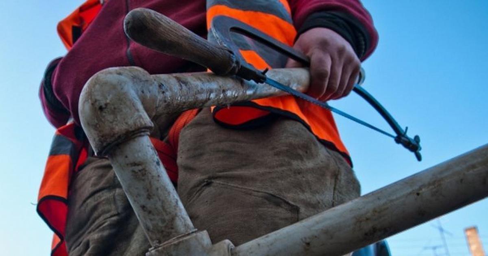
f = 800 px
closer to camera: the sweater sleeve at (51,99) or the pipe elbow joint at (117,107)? the pipe elbow joint
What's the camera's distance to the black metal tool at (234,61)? 89.9 cm
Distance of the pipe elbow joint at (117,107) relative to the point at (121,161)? 5.4 cm
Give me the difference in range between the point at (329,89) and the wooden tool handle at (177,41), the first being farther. 33.2 cm
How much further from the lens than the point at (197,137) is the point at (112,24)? 23.4 cm
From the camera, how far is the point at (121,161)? 74.5 cm
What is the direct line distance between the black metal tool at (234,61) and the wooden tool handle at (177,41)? 10.9 cm
